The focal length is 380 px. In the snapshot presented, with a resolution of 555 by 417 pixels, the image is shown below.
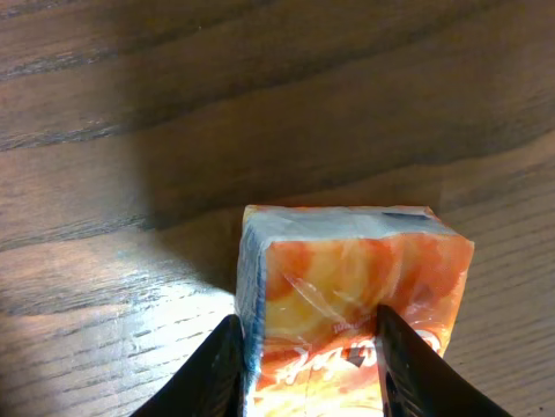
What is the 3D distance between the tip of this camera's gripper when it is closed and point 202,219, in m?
0.041

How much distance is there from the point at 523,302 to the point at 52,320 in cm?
14.3

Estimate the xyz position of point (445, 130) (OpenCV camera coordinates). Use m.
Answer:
(0.046, -0.021, 0.099)

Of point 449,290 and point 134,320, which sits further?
point 134,320

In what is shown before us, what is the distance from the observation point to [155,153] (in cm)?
9.5

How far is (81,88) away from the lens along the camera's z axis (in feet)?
0.293

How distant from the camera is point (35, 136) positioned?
3.61 inches

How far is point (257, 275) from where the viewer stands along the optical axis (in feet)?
0.258

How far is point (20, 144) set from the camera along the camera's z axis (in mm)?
92

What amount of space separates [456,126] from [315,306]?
0.205 feet

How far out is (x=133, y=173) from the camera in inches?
3.78

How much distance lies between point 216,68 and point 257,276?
50 mm

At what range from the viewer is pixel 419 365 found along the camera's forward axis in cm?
6.4

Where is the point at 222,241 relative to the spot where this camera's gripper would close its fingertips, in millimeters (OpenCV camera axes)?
(-20, -25, 9)

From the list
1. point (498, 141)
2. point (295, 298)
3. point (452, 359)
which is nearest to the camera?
point (295, 298)

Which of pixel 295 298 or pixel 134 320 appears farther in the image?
pixel 134 320

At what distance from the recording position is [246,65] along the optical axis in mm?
91

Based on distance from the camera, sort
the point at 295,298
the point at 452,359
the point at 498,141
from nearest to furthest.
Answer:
the point at 295,298 → the point at 498,141 → the point at 452,359

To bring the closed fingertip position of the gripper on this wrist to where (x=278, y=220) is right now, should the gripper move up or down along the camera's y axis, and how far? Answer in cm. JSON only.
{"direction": "up", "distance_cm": 3.2}

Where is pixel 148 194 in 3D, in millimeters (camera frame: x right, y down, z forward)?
(-33, -4, 98)

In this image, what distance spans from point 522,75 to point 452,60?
0.021 m

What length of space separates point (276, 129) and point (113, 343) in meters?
0.077

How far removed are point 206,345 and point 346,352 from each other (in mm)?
32

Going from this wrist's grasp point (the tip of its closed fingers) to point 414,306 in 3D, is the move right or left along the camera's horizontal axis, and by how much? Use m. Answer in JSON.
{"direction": "right", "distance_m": 0.026}

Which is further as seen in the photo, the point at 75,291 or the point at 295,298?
the point at 75,291

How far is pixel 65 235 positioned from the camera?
100 millimetres

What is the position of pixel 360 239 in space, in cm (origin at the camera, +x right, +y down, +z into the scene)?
(1.8, 0.6, 7.9)
